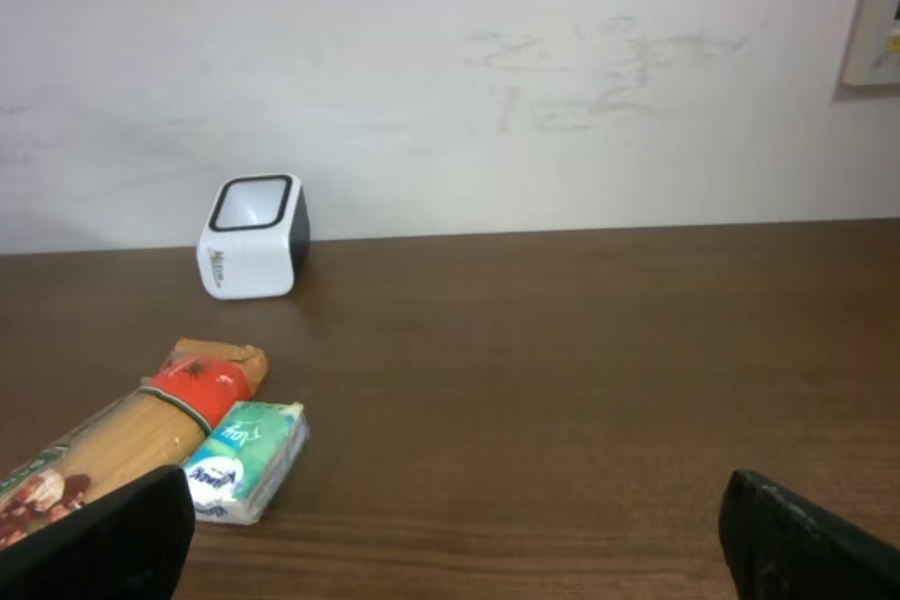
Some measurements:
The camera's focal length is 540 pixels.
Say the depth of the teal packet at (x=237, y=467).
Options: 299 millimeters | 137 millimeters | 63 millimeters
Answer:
299 millimeters
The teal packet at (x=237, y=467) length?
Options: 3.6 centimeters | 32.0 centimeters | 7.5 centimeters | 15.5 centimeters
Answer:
7.5 centimeters
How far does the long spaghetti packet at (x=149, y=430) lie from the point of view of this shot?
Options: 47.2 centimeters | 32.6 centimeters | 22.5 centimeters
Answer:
32.6 centimeters
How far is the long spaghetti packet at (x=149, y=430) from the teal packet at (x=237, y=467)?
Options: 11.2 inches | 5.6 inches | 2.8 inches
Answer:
2.8 inches
